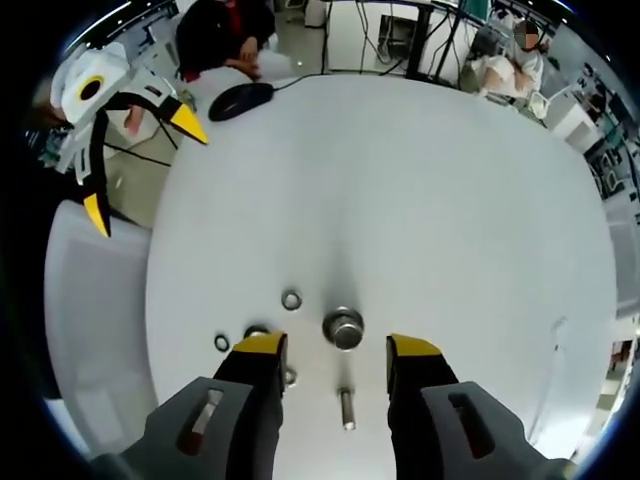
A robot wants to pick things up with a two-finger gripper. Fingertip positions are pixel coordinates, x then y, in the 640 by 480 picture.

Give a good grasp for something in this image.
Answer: [[319, 338], [372, 321]]

